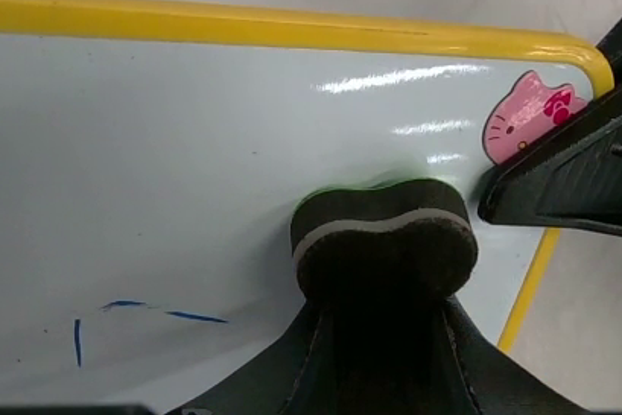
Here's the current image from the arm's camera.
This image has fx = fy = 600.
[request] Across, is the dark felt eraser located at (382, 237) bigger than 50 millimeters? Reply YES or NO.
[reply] NO
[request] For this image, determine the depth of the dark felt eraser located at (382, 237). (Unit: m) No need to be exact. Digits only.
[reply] 0.12
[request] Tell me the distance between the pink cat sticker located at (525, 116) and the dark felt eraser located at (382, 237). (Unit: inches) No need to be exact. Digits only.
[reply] 2
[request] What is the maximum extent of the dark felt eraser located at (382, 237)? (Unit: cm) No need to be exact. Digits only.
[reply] 4
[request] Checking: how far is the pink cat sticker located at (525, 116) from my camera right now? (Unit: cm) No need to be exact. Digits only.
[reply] 14
